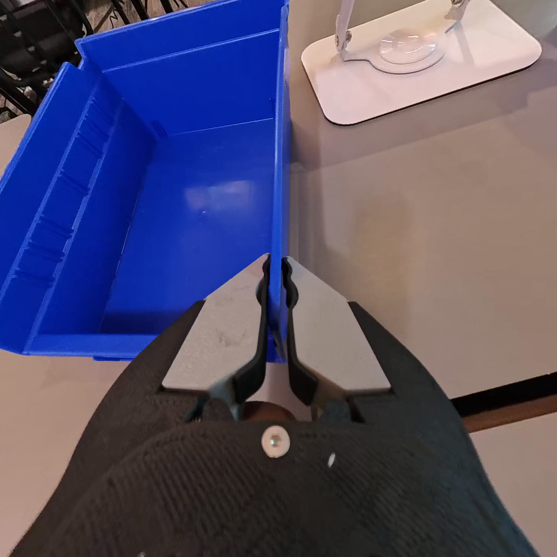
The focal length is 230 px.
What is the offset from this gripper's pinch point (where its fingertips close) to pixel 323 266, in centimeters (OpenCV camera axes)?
(4.1, 0.4, 5.8)

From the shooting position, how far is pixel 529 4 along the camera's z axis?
0.886 ft

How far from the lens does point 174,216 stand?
260mm

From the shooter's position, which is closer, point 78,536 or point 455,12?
point 78,536

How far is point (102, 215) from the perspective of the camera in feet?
0.780

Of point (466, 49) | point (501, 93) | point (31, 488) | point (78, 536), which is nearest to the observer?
point (78, 536)

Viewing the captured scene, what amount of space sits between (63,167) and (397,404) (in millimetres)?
294

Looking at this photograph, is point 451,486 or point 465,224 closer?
point 451,486

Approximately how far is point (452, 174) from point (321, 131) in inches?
5.58

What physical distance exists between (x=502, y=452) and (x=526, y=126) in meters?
0.277

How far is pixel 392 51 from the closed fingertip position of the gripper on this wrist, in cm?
30.8

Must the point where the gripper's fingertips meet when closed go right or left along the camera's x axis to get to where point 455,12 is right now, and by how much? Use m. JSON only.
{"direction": "right", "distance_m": 0.206}

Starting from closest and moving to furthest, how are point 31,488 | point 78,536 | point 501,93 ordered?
point 78,536 → point 31,488 → point 501,93

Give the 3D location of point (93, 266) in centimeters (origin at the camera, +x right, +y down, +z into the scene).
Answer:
(-17.8, -1.2, 22.5)

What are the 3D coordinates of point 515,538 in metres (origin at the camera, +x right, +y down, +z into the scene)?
(0.042, 0.046, 0.041)

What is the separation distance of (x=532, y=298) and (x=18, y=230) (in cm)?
38.5

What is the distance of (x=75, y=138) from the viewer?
21.6 cm

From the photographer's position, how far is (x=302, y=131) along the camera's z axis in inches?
10.70

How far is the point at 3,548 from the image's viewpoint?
18.1 cm

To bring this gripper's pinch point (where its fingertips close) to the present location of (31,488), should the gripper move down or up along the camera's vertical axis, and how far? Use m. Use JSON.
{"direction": "down", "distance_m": 0.187}

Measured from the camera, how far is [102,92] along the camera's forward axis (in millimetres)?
245

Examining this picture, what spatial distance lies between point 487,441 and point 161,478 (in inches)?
7.76

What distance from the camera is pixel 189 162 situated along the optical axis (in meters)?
0.286

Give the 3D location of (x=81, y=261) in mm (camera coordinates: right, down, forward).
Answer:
(-181, -15, 215)

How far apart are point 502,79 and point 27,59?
2.084 meters

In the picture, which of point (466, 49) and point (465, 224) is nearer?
point (465, 224)

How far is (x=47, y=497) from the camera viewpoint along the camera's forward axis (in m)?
0.188
